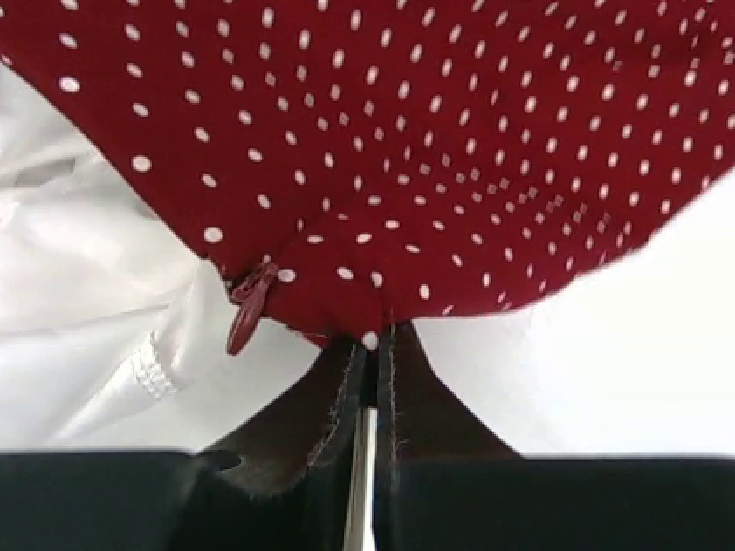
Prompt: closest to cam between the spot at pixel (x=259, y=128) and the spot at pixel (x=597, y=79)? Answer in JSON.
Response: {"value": "spot at pixel (x=259, y=128)"}

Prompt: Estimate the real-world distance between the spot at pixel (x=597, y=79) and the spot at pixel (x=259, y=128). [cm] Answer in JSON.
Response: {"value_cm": 11.4}

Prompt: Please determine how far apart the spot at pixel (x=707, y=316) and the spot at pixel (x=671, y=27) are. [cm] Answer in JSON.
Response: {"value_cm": 10.9}

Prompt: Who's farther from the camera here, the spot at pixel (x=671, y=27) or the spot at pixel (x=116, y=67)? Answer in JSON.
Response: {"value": "spot at pixel (x=671, y=27)"}

